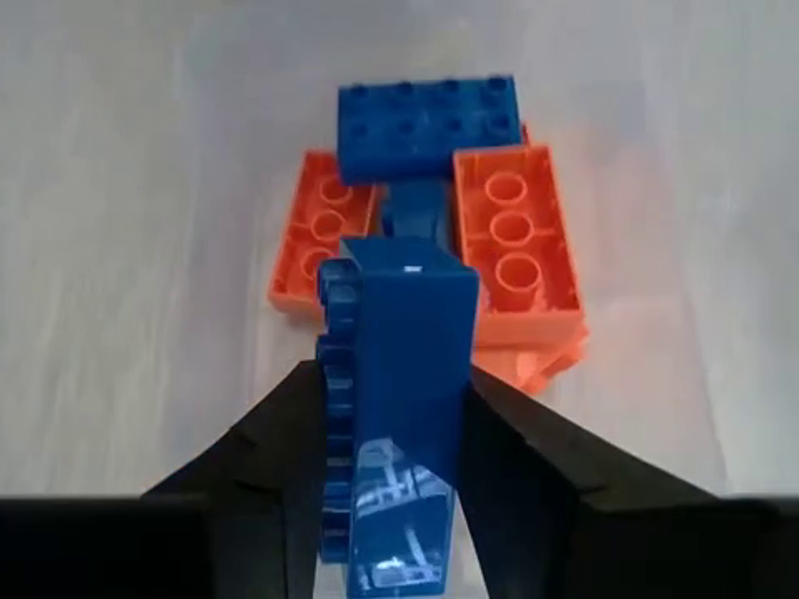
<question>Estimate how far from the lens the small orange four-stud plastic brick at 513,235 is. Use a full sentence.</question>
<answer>From the lens, the small orange four-stud plastic brick at 513,235 is about 172 millimeters away.</answer>
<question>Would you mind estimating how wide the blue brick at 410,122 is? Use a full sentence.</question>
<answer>Side to side, the width of the blue brick at 410,122 is about 35 millimeters.</answer>
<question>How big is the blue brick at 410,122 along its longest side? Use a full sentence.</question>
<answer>In real life, the blue brick at 410,122 is about 62 millimeters long.</answer>
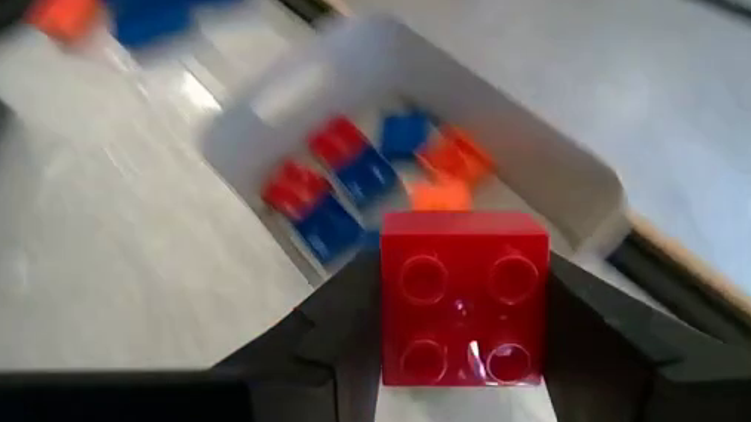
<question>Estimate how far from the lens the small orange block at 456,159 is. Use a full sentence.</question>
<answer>From the lens, the small orange block at 456,159 is about 291 millimeters away.</answer>
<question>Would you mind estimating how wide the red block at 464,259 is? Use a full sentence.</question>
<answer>Side to side, the width of the red block at 464,259 is about 30 millimeters.</answer>
